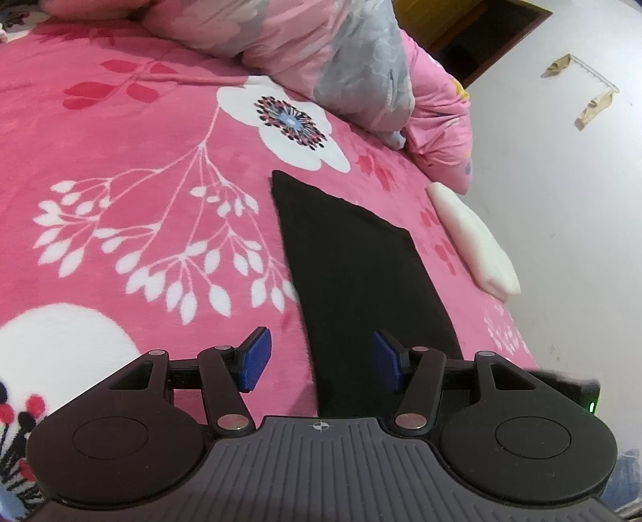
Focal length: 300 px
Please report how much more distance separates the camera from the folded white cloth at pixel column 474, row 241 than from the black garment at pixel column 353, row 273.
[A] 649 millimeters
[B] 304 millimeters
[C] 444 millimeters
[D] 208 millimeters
[B]
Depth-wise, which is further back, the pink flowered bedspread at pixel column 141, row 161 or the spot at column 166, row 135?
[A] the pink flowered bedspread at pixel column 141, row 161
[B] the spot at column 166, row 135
[B]
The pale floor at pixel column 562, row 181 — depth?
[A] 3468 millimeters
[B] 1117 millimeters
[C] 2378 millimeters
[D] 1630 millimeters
[B]
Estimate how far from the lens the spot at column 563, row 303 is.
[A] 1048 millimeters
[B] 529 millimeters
[A]
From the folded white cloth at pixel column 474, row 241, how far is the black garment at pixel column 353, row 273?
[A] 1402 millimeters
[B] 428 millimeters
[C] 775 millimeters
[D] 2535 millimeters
[B]
